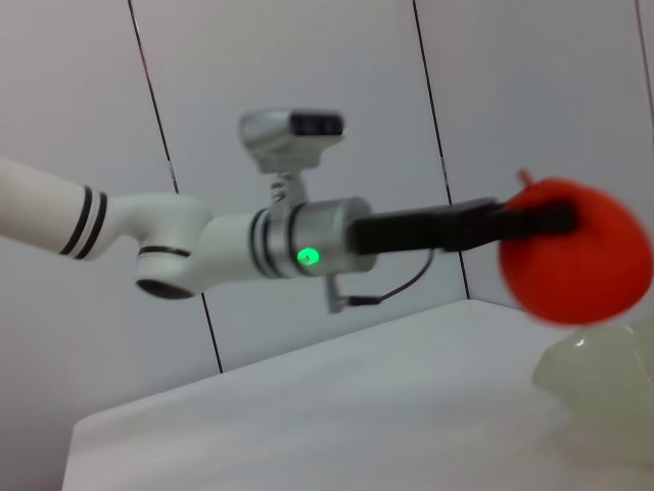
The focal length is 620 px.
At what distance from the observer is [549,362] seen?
20.24 inches

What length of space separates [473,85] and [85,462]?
65.5 centimetres

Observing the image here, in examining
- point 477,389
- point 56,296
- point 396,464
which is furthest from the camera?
point 56,296

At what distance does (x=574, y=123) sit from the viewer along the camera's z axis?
0.683 meters

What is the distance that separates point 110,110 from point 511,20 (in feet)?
1.677

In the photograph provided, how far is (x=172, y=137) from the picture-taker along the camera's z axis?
838 millimetres

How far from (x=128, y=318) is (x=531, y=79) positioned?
0.595 m

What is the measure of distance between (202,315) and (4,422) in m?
0.278

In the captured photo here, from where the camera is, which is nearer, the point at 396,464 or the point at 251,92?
the point at 396,464

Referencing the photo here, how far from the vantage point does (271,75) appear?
2.855ft

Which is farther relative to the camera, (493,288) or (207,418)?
(493,288)

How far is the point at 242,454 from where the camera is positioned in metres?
0.592

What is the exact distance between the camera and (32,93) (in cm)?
78.0

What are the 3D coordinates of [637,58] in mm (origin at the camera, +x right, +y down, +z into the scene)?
(285, -177, 587)

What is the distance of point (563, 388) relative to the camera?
499 millimetres

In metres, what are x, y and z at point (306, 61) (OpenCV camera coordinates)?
(-0.040, -0.263, 0.884)

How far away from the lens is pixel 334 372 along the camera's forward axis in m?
0.772

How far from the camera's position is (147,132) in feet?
2.709

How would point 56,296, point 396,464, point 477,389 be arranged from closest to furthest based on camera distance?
point 396,464
point 477,389
point 56,296

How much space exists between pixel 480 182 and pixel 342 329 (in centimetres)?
29.7

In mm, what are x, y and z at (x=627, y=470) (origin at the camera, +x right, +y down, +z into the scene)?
(205, 156, 436)

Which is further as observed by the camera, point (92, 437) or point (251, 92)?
point (251, 92)

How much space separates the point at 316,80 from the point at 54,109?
34.9 centimetres
